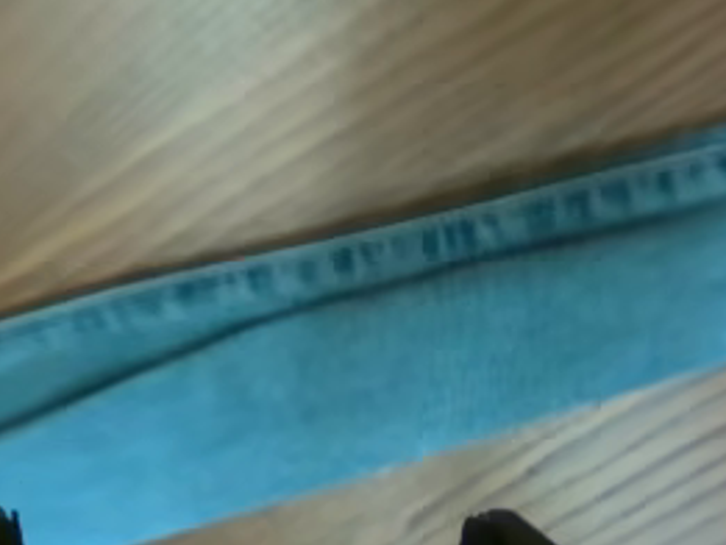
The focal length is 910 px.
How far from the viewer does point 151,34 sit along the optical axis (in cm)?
27.5

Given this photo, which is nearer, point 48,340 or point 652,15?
point 652,15

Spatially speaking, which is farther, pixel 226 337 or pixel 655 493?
pixel 655 493

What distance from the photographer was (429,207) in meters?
0.30

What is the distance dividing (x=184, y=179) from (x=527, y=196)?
4.31 inches

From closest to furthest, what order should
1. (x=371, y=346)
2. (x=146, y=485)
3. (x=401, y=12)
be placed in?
1. (x=401, y=12)
2. (x=371, y=346)
3. (x=146, y=485)

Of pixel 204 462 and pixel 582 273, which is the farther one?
pixel 204 462

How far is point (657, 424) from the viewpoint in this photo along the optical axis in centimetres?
32.7

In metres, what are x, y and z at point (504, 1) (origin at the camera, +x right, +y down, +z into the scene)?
(0.041, -0.081, 0.272)

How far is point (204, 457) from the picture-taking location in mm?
310

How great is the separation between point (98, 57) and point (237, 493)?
0.16 m

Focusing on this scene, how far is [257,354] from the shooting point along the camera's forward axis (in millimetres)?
295

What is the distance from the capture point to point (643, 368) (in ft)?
0.99

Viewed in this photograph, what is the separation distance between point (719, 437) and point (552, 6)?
0.16m

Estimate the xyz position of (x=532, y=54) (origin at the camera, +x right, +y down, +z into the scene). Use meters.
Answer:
(0.050, -0.066, 0.279)

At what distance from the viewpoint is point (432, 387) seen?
0.986ft

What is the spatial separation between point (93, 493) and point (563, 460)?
6.56 inches

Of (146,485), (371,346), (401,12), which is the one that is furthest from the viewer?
(146,485)

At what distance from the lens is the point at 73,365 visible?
0.31 m

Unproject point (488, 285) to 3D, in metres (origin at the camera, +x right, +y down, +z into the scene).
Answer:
(0.038, 0.004, 0.291)

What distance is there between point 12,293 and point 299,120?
120mm

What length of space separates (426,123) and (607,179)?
5.8 centimetres

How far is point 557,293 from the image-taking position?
0.29 meters
